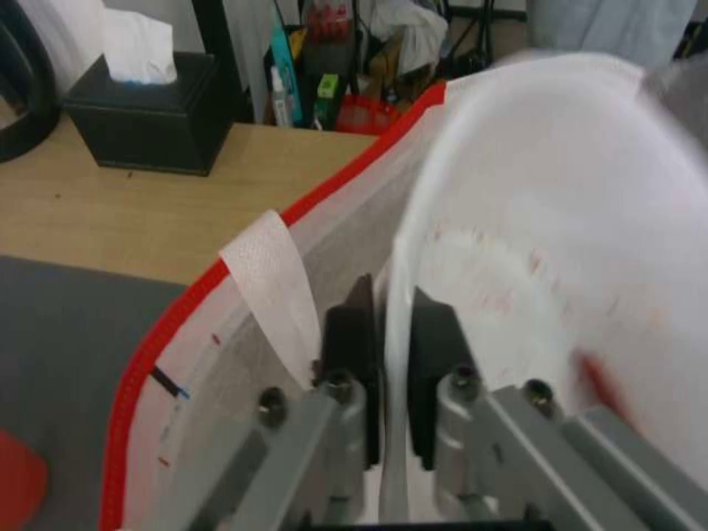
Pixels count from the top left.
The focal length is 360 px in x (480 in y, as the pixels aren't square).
is the spot at column 263, row 27 further away than 400mm from cam
Write 1 for yes and 0 for no. 1
Are the camera and the spot at column 84, row 487 separated by more than 200mm? Write 1 for yes and 0 for no. 1
Give me the depth of the spot at column 265, row 54. About 968mm.
Quick one: depth of the spot at column 214, row 166? About 588mm.
Is the spot at column 249, row 110 in front of the spot at column 409, row 30, as seen from the camera? Write 1 for yes and 0 for no. 1
Need depth of the spot at column 413, row 58 from the camera. About 1643mm.
